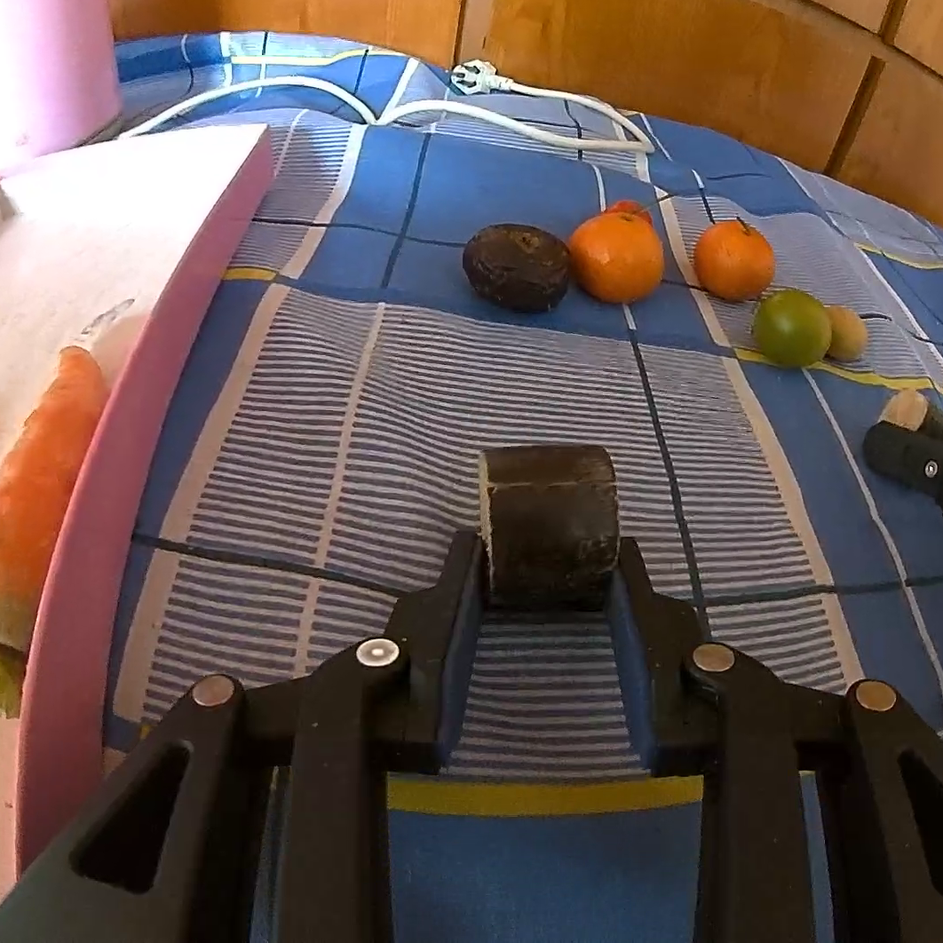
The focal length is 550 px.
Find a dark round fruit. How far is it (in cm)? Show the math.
Position in the image: (519, 267)
Edges: (463, 268), (569, 268)
Apparent span = 569 - 463 = 106 px
Actual span: about 3.8 cm
Distance = focal length * actual span / apparent span = 550 * 3.8 / 106 = 19.7 cm
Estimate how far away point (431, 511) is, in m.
0.130
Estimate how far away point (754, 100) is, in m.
0.429
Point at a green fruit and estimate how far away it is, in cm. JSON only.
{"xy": [790, 323], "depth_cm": 20.0}
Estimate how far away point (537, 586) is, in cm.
10.8
